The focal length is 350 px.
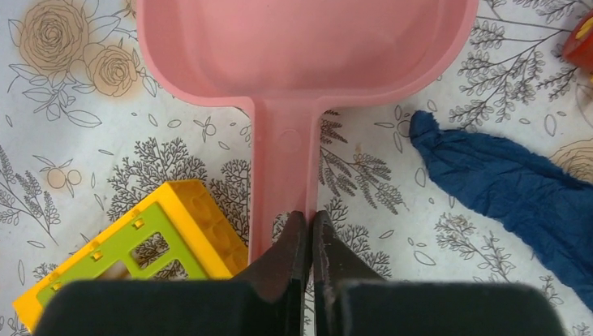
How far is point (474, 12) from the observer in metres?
0.122

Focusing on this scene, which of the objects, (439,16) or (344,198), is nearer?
(439,16)

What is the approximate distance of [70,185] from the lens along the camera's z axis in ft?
0.642

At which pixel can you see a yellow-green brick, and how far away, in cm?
(127, 252), 15.2 cm

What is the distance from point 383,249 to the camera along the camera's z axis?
167mm

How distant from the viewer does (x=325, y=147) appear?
0.172 meters

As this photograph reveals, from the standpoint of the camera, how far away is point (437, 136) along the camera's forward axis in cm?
15.6

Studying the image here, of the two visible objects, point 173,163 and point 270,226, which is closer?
point 270,226

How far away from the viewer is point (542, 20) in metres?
0.156

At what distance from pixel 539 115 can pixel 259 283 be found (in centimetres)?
15.2

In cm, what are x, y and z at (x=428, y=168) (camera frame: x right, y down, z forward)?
(6.0, 0.0, 15.7)

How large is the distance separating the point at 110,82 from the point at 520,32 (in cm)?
20.6

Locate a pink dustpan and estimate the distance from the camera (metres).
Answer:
(306, 43), 0.165 metres

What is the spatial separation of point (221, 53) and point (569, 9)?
16.2cm

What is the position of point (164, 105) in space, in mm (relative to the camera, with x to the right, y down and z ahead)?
(-69, -32, 187)

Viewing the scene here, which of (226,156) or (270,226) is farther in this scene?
(226,156)

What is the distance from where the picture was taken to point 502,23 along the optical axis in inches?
6.25

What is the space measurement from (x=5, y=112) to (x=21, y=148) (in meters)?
0.023

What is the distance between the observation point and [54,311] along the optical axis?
0.110ft
